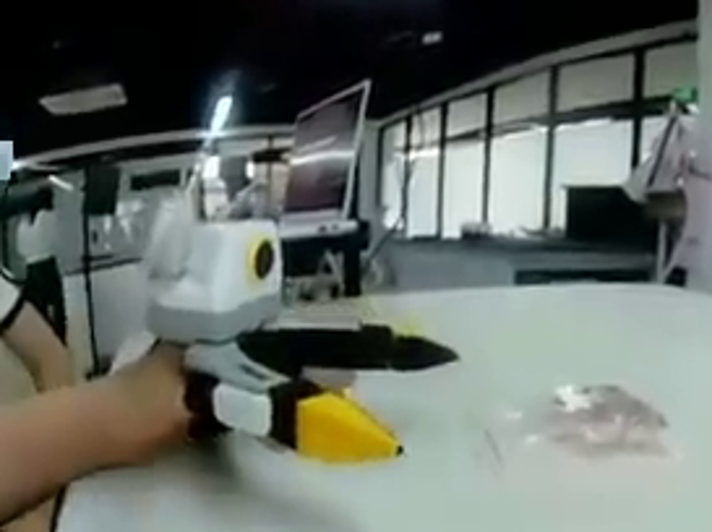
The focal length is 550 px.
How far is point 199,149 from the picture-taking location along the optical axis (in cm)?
573.6

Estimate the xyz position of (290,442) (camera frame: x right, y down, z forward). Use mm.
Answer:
(-32, 79, 246)

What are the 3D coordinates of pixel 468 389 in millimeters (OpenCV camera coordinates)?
(93, 103, 442)

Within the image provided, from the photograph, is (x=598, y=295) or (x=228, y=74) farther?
(x=228, y=74)

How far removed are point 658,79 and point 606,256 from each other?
6.235 ft

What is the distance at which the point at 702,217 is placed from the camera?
295.5 centimetres

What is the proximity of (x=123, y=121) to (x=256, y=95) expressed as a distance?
4.711ft

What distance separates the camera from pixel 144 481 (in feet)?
1.009

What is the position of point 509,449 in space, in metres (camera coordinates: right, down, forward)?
(0.094, 0.113, 0.314)

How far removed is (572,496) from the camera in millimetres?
249

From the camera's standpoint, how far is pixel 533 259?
122.47 inches

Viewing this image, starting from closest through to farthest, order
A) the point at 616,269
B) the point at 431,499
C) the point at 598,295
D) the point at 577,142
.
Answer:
the point at 431,499 < the point at 598,295 < the point at 616,269 < the point at 577,142

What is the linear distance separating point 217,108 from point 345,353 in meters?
5.807

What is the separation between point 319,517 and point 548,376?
11.66 inches

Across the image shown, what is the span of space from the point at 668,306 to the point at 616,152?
3819mm

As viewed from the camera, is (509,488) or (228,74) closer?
(509,488)

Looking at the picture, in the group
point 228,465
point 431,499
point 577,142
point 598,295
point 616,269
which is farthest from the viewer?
point 577,142

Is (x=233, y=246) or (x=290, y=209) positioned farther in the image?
(x=290, y=209)

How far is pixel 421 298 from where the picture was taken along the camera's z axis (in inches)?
39.30

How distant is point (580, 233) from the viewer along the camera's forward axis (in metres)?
3.796

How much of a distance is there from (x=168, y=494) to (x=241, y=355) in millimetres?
92

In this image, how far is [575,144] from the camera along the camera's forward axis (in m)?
4.648

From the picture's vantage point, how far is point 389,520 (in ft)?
0.802
